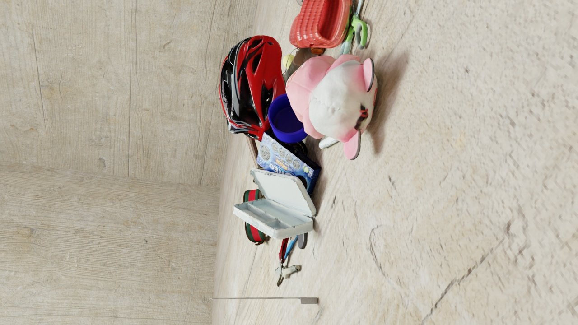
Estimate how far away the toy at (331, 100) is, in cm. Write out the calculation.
Edge pixels: (348, 54), (349, 159)
Real size: about 16.0 cm
Size in pixels = sqrt((349 - 348)^2 + (159 - 54)^2) = 105 px
Focal length: about 410 px
Distance from the camera = focal length * real size / size in pixels = 410 * 16.0 / 105 = 62.5 cm
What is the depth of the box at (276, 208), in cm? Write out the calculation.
Edge pixels: (233, 208), (316, 208)
Real size: about 16.8 cm
Size in pixels = 316 - 233 = 83 px
Distance from the camera = focal length * real size / size in pixels = 410 * 16.8 / 83 = 83.0 cm
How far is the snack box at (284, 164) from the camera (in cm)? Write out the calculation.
Edge pixels: (260, 144), (318, 177)
Real size: about 13.8 cm
Size in pixels = sqrt((318 - 260)^2 + (177 - 144)^2) = 67 px
Distance from the camera = focal length * real size / size in pixels = 410 * 13.8 / 67 = 84.4 cm
